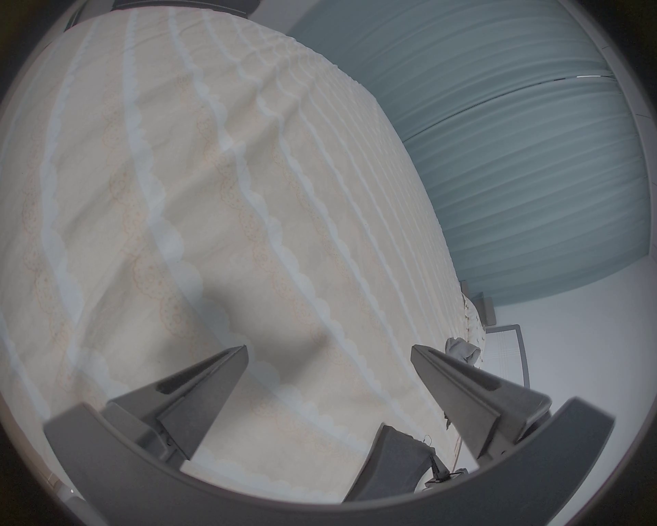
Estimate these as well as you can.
The distance from the camera to the spot at (484, 306) comes out to 1.309m.
Between the spot at (357, 291) and the spot at (313, 346), the one more in the foreground is the spot at (313, 346).
As the crow flies, the spot at (392, 113) to the spot at (357, 291) is 1.494m.
Subtracting the depth of the spot at (342, 388) from that of the spot at (392, 113) gives 0.883m.
